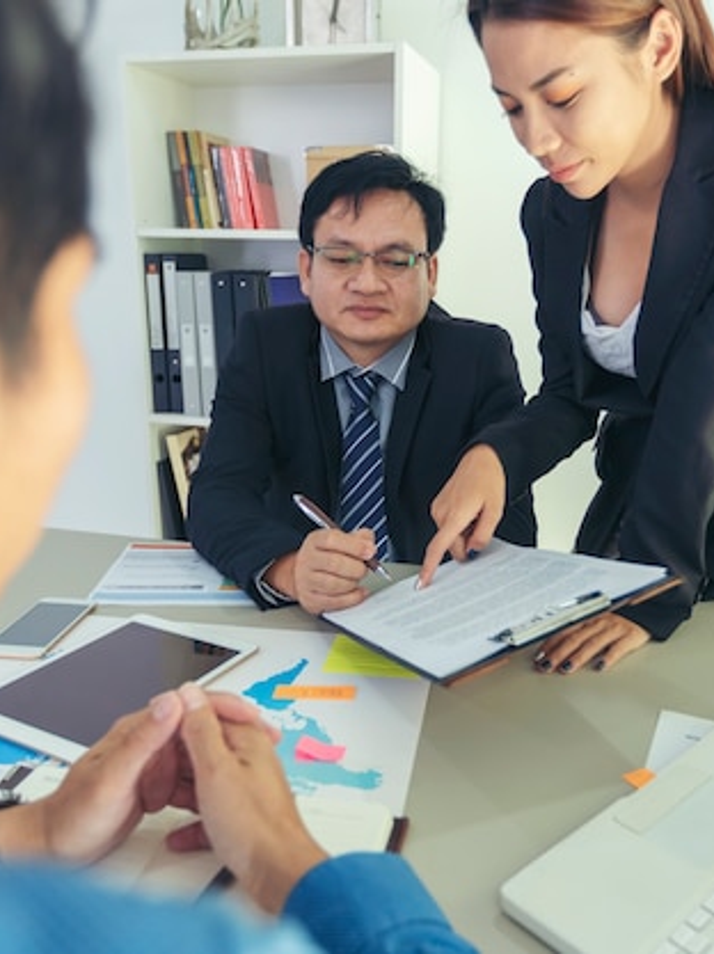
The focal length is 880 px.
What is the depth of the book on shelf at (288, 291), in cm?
246.3
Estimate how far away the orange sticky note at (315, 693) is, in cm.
91.7
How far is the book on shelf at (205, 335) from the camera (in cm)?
249.2
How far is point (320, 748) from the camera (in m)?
0.816
